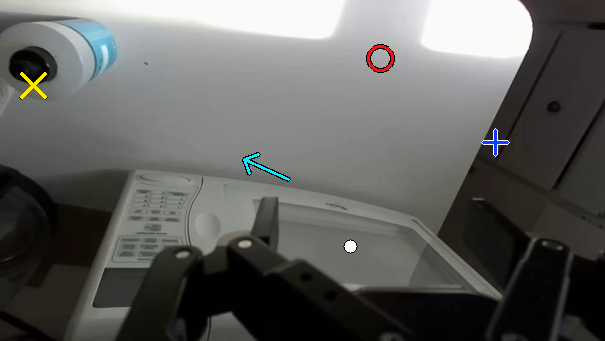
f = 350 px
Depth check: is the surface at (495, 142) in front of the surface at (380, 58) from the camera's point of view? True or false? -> false
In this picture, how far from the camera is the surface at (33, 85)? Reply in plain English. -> About 11.9 inches.
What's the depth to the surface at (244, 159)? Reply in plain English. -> I'd say 21.9 inches.
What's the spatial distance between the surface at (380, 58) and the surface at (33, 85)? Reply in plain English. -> About 17.5 inches.
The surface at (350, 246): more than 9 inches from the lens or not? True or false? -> true
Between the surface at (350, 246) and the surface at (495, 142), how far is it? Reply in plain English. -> I'd say 32.4 inches.
